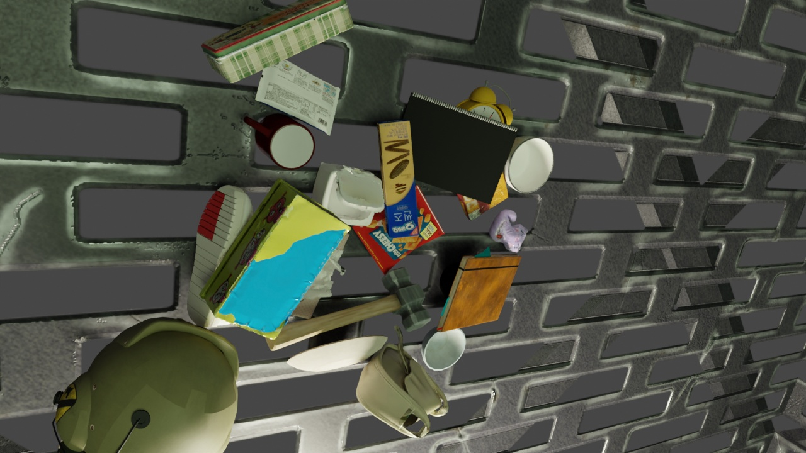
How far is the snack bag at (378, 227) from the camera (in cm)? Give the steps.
Edge pixels: (367, 251), (432, 210)
Actual span ≈ 14.6 cm
Span in pixels = √((432 − 367)² + (251 − 210)²) = 77 px
Focal length ≈ 580 px
Depth = focal length × actual span / span in pixels = 580 × 14.6 / 77 = 110.0 cm
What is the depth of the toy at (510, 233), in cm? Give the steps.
Edge pixels: (494, 219), (524, 240)
Actual span ≈ 7.9 cm
Span in pixels = √((524 − 494)² + (240 − 219)²) = 37 px
Depth = focal length × actual span / span in pixels = 580 × 7.9 / 37 = 123.8 cm
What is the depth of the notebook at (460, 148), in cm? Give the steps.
Edge pixels: (403, 118), (509, 155)
Actual span ≈ 20.6 cm
Span in pixels = √((509 − 403)² + (155 − 118)²) = 112 px
Depth = focal length × actual span / span in pixels = 580 × 20.6 / 112 = 106.7 cm
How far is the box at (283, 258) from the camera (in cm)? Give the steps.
Edge pixels: (312, 200), (228, 323)
Actual span ≈ 22.9 cm
Span in pixels = √((312 − 228)² + (323 − 200)²) = 149 px
Depth = focal length × actual span / span in pixels = 580 × 22.9 / 149 = 89.1 cm
